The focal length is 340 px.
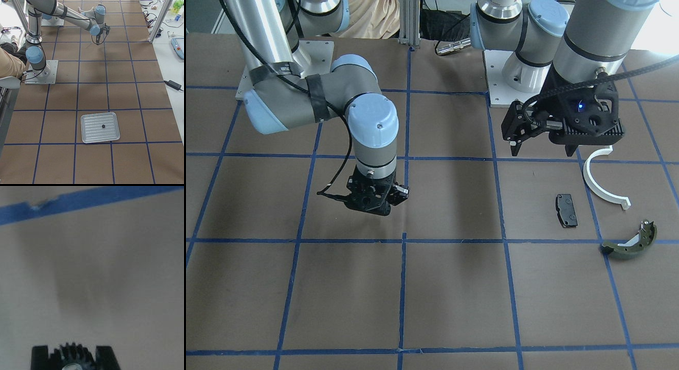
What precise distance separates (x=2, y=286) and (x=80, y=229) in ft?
0.176

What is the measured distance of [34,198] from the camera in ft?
0.586

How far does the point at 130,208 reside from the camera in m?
0.190

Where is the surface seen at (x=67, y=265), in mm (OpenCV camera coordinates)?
(-14, -7, 191)

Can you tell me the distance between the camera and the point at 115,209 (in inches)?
7.41

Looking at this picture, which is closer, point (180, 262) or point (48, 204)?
point (48, 204)

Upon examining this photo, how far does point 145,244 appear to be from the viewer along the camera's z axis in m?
0.196

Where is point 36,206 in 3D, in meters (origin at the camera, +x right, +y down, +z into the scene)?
(-0.030, -0.038, 0.180)

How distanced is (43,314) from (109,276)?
0.143ft

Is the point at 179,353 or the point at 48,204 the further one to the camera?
the point at 179,353

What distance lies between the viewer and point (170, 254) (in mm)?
200

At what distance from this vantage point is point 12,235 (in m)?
0.181

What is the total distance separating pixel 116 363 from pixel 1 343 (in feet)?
0.261

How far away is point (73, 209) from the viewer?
0.184 m

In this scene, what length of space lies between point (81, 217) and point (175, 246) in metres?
0.056

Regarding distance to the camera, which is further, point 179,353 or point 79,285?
point 179,353

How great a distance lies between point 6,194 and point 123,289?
8.4 centimetres

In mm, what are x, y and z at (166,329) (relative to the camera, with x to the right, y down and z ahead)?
(43, 30, 211)

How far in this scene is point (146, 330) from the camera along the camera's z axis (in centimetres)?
20.9

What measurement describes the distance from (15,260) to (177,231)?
0.301ft

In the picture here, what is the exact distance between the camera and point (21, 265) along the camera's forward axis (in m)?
0.186
